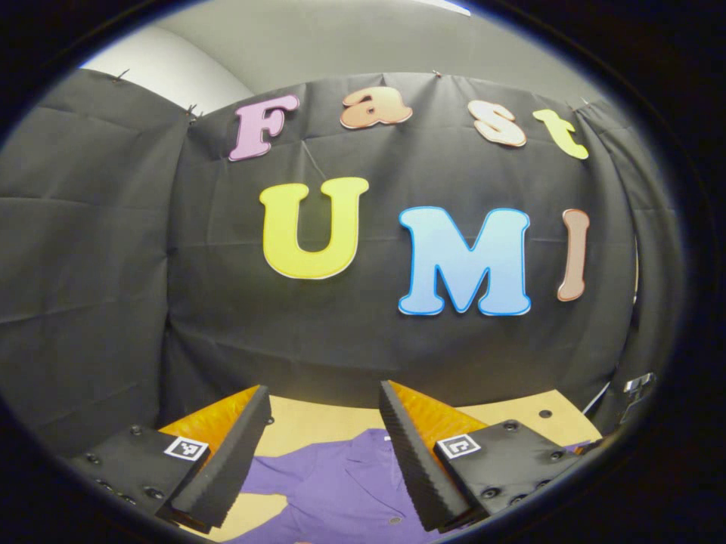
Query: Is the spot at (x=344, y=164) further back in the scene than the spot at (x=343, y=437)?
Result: yes
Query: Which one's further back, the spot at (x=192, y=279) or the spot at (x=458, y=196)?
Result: the spot at (x=192, y=279)
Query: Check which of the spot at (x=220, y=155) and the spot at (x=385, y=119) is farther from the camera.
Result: the spot at (x=220, y=155)
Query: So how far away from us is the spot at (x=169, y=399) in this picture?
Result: about 0.733 m
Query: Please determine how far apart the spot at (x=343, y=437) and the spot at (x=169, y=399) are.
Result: about 0.926 m
